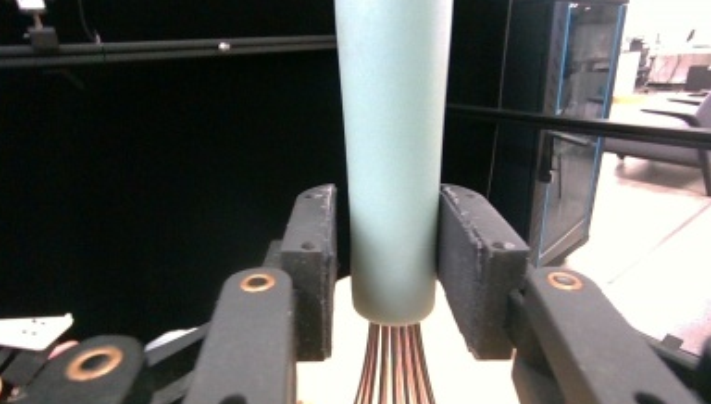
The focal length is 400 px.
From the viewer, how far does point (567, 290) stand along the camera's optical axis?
2.68 inches

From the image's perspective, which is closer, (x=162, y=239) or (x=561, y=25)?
(x=162, y=239)

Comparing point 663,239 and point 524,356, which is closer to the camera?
point 524,356

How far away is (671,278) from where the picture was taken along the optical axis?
170.6 centimetres

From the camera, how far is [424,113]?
3.38 inches

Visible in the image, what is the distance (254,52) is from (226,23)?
0.094m

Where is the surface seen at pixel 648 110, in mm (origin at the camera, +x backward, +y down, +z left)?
(-2542, -591, -1894)

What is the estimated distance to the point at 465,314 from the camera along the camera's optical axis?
3.29 inches

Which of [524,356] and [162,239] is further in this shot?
[162,239]

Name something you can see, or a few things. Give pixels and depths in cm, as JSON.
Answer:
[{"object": "handle", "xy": [393, 125], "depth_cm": 8.5}]

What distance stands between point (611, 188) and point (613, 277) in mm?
1233

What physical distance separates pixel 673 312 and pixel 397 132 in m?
1.920

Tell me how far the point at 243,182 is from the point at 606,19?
4.764 ft

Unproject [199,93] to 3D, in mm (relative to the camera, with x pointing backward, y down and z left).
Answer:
(-1031, -275, 397)

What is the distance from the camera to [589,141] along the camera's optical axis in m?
1.714

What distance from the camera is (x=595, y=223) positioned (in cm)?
226.0

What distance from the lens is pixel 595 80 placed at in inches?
61.53

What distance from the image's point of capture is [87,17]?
86.8 centimetres
